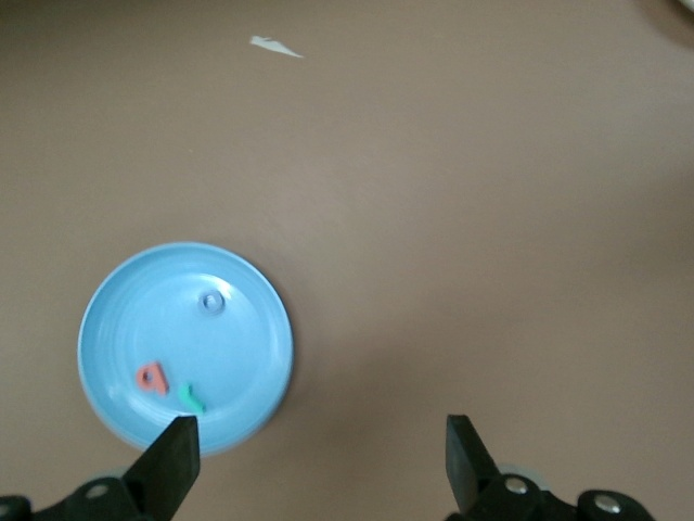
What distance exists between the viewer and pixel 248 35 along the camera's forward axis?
426 mm

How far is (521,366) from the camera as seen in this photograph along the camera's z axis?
43.1 cm

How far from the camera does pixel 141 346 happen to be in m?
0.406

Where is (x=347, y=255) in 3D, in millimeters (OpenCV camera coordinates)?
(-3, -10, 426)

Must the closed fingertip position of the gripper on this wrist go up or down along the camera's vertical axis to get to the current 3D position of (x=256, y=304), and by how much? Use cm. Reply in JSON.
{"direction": "up", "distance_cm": 2.4}

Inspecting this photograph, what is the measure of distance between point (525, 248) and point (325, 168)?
222 millimetres

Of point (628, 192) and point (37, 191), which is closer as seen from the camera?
point (37, 191)

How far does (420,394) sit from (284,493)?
0.546 feet

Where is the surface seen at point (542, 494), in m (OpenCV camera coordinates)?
(0.047, 0.056, 0.102)

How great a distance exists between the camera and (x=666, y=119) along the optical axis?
0.447 metres

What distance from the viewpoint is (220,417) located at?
1.330ft

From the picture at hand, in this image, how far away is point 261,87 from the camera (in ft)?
1.397

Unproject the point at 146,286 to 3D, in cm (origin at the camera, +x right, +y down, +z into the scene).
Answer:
(-19.7, 2.0, 40.6)

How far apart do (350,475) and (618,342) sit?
31.0 centimetres

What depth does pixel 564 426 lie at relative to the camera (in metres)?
0.431

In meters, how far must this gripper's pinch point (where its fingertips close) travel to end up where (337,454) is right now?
0.284

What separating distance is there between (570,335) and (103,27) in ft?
1.874

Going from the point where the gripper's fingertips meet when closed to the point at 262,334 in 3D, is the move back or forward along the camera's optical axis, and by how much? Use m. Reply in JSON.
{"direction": "forward", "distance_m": 0.248}

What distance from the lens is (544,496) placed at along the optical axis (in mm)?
100

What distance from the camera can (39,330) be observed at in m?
0.408

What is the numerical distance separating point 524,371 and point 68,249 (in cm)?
47.4

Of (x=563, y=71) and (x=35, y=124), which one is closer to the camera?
(x=35, y=124)

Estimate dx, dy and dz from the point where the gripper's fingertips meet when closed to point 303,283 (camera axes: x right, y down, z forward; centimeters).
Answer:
(-3.7, -4.4, 25.8)

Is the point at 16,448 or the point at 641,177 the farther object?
the point at 641,177

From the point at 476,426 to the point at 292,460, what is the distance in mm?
189
